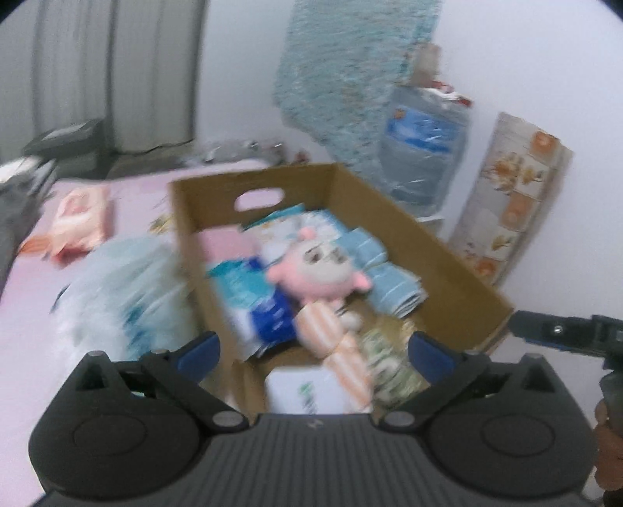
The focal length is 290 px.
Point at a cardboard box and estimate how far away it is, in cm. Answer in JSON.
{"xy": [444, 252], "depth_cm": 35.1}
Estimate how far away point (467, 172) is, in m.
0.847
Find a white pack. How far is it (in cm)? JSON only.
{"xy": [307, 390], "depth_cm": 23.5}
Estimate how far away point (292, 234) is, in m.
0.431
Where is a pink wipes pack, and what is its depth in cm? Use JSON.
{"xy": [78, 222], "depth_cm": 36.1}
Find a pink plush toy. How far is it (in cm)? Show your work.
Pixel: (319, 268)
Endpoints: (301, 304), (340, 248)
Size in pixels = sqrt((340 - 301)^2 + (304 - 248)^2) = 68 px
True size: about 8.6 cm
Distance from the camera = focal length * true size / size in pixels = 290 * 8.6 / 68 = 36.7 cm
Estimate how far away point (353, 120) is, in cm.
129.9
